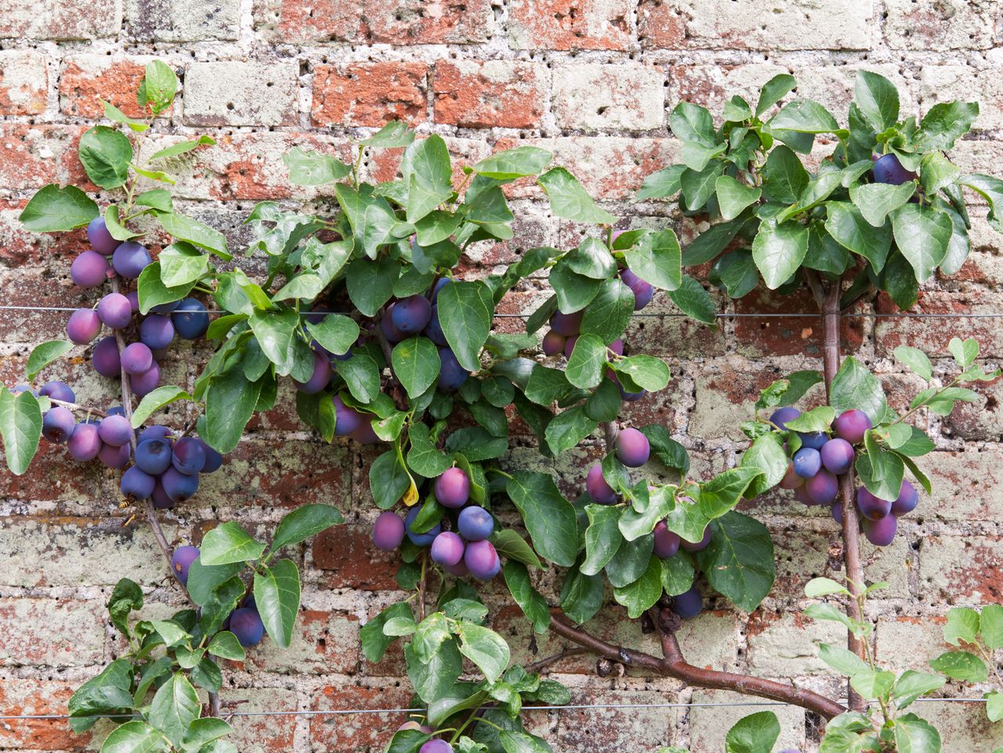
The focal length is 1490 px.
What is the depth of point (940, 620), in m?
1.398
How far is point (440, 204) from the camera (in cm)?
128.6
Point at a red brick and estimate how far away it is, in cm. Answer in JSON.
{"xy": [490, 93], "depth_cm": 145.2}
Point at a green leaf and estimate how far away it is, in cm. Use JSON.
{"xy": [545, 516], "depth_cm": 133.8}
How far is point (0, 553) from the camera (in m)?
1.413
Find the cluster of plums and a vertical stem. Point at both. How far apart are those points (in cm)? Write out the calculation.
Cluster of plums: at (124, 314), depth ≈ 138.6 cm
Vertical stem: at (845, 480), depth ≈ 135.2 cm
Difference across the image ≈ 68.1 cm
Depth difference = 138.6 - 135.2 = 3.4 cm
Distance = sqrt(difference across the image^2 + depth difference^2) = sqrt(68.1^2 + 3.4^2) = 68.2 cm
